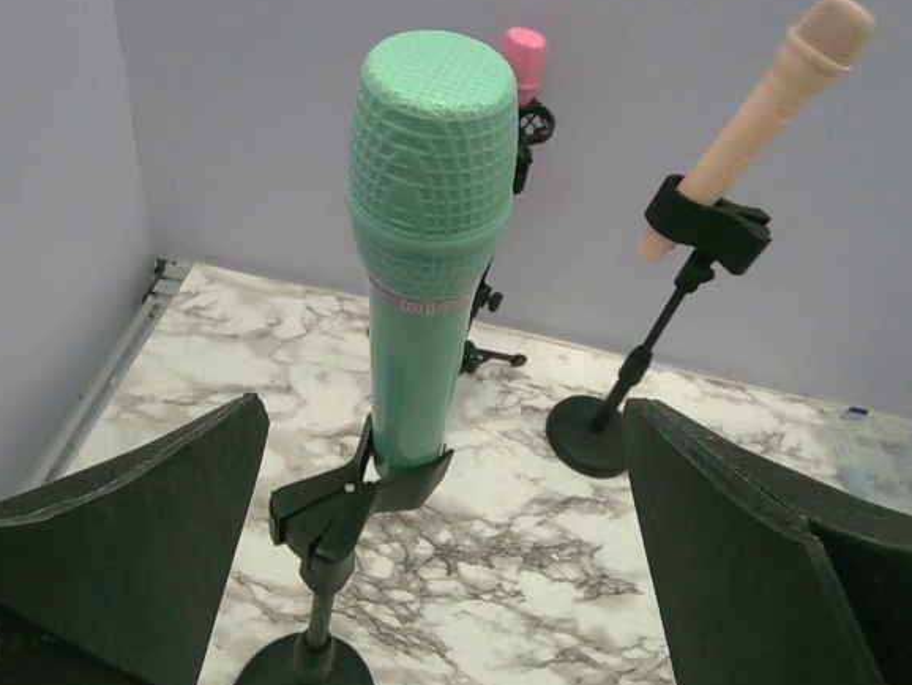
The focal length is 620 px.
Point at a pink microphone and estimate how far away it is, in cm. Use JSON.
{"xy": [524, 46], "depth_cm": 52.4}
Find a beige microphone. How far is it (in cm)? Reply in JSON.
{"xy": [822, 46], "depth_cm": 40.4}
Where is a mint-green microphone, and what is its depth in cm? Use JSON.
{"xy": [436, 116], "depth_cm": 13.1}
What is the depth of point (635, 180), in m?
0.679
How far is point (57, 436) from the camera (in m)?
0.575
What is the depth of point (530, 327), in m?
0.838
